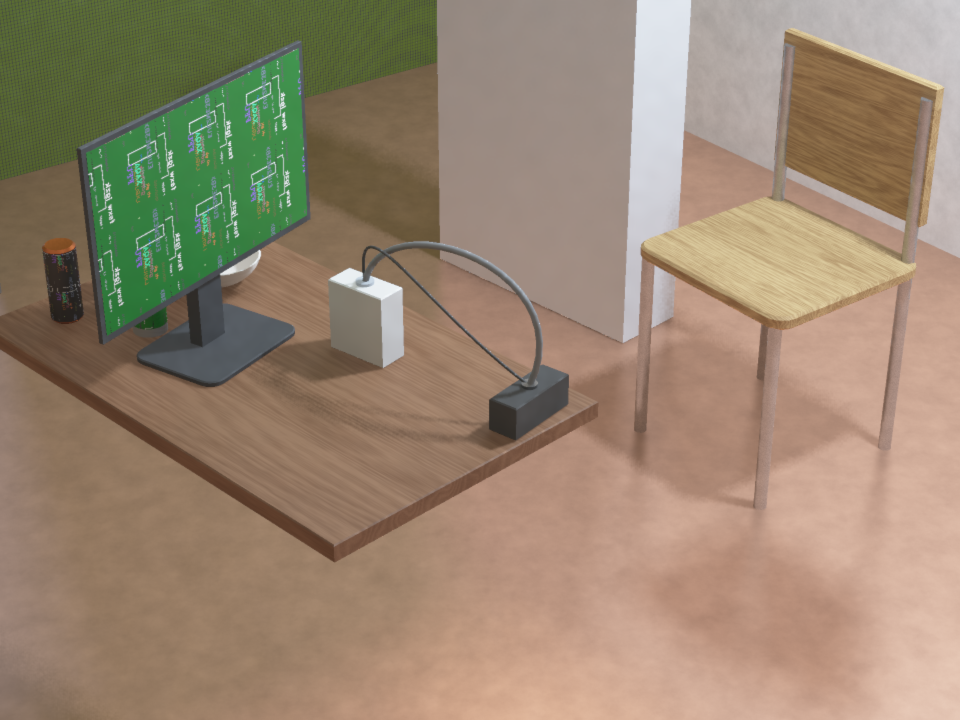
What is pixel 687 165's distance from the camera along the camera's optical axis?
5.471 m

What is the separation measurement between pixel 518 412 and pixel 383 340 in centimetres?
29.3

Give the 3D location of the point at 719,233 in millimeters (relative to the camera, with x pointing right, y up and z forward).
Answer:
(512, 271, 4043)

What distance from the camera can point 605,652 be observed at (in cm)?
354.3

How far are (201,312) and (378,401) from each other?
0.329 m

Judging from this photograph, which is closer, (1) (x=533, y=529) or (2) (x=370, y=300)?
(2) (x=370, y=300)

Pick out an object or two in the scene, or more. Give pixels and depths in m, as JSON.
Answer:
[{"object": "can", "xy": [63, 280], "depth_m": 3.029}]

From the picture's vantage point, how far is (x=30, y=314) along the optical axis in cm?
310.1

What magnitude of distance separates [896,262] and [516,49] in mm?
1083

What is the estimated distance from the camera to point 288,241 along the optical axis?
5.046m

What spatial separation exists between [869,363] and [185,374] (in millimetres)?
2086

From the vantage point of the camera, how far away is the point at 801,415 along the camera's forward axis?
14.028 feet

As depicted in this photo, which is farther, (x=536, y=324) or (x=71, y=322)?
(x=71, y=322)

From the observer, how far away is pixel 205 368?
9.606ft

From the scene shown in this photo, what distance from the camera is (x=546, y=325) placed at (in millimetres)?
4642

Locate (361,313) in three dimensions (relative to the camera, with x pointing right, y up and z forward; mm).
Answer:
(-183, 72, 2925)

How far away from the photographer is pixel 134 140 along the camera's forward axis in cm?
269.7

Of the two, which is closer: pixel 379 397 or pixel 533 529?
pixel 379 397
